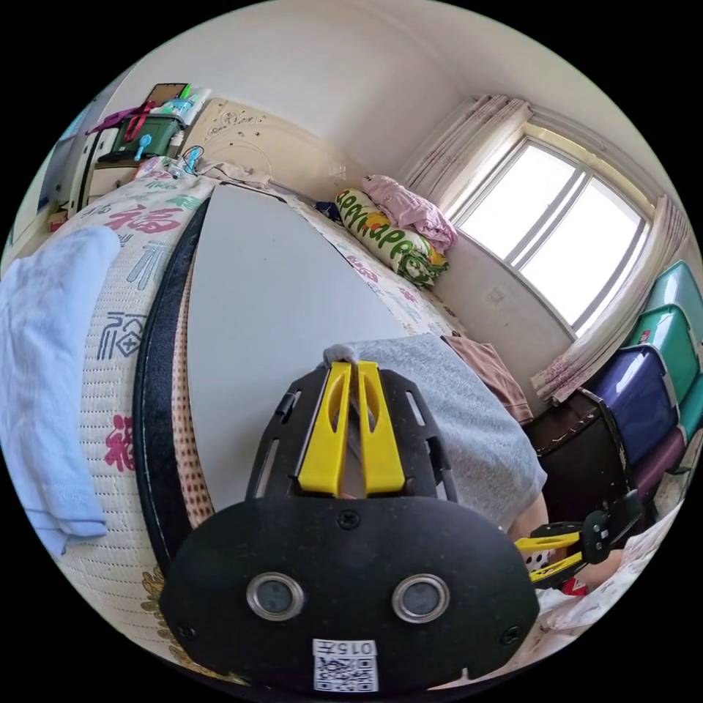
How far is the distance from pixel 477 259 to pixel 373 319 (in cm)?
152.9

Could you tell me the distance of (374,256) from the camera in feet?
4.451

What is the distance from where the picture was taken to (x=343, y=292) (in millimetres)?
503

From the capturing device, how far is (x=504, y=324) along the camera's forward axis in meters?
1.304

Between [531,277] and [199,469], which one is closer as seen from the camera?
[199,469]

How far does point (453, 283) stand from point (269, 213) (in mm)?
1498

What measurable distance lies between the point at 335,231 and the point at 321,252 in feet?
2.352

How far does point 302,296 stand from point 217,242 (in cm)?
23.6

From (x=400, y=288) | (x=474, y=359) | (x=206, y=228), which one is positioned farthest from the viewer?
(x=400, y=288)

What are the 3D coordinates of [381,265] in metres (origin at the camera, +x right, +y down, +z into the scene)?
(0.173, -0.594, 1.233)

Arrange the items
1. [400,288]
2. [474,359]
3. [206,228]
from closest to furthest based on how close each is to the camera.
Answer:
[206,228] < [474,359] < [400,288]

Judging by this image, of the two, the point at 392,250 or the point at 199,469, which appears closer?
the point at 199,469

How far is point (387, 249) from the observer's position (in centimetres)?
126.8

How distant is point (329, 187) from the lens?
1.666m

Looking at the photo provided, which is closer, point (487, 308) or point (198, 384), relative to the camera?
point (198, 384)

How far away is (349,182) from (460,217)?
1230mm

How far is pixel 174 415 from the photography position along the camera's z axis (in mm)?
139

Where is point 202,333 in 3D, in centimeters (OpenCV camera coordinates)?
(-18.1, -3.0, 20.4)

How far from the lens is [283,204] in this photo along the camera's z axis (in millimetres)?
1026

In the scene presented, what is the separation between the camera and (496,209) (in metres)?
1.415

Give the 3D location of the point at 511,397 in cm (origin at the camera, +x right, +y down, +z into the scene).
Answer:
(64.4, 15.9, 69.3)

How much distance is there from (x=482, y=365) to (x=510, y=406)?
19.5 centimetres

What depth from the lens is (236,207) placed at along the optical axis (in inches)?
22.05
